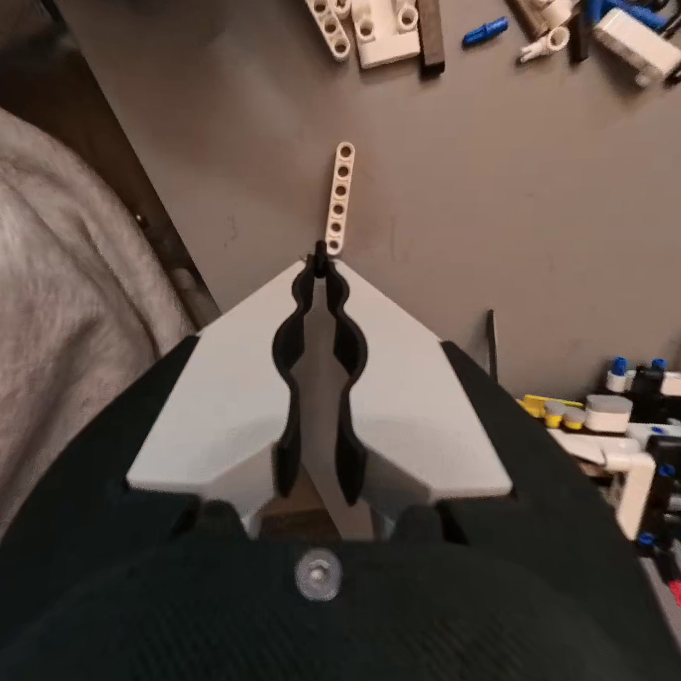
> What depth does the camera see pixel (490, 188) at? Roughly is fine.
17 cm
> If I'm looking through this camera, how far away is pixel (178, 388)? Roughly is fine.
8 cm
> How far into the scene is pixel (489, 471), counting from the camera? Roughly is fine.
7 cm
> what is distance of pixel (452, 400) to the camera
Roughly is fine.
8 cm
